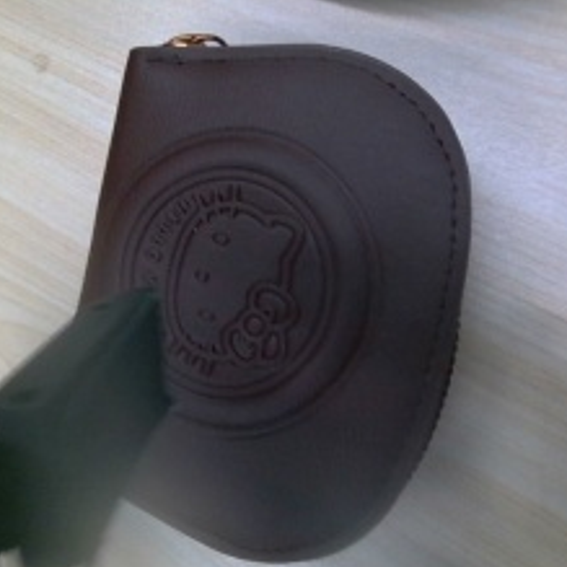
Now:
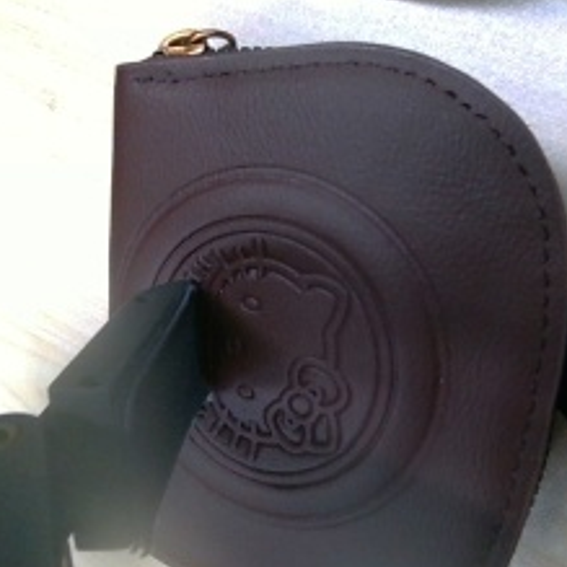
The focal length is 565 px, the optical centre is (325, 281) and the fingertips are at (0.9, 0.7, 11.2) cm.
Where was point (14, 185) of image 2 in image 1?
out of view
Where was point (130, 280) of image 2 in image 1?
[116, 220]
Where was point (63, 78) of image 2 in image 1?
[59, 46]
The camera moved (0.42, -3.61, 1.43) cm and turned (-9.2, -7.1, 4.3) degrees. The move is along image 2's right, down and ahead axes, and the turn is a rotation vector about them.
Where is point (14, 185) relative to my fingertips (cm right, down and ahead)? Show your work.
Same point in image 1: out of view, so can't triangulate
Estimated depth ≈ 15.4 cm
Right of the camera = (x - centre x) · depth / focal length = (14 - 325) · 15.4 / 565 = -8.5 cm
Down from the camera = (y - centre y) · depth / focal length = (185 - 281) · 15.4 / 565 = -2.6 cm
From the fingertips = (right, down, depth) - fingertips = (-8.5, -2.6, 15.4) - (0.9, 0.7, 11.2) = (-9.4, -3.3, 4.2) cm
Between the fingers? no
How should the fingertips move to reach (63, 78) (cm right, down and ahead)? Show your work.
Same point in image 1: (59, 46)
Lens distortion: small
Without the rotation = (59, 46) rotated by (9.2, 7.1, -4.3) degrees = (103, -33)
Parallax in y = -33 - 78 = -111 px
Pixels from centre = -33 - 281 = -314 px
Depth = (focal length · move down - pixels from centre · move ahead) / parallax = (565 · (-3.61) - (-314) · 1.43) / (-111) = (-2039.65 - (-449.02)) / (-111) = -1590.63 / (-111) = 14.3 cm
Right of the camera = (x - centre x) · depth / focal length = (63 - 325) · 14.3 / 565 = -6.6 cm
Down from the camera = (y - centre y) · depth / focal length = (78 - 281) · 14.3 / 565 = -5.1 cm
From the fingertips = (right, down, depth) - fingertips = (-6.6, -5.1, 14.3) - (0.9, 0.7, 11.2) = (-7.5, -5.8, 3.1) cm
Between the fingers? no
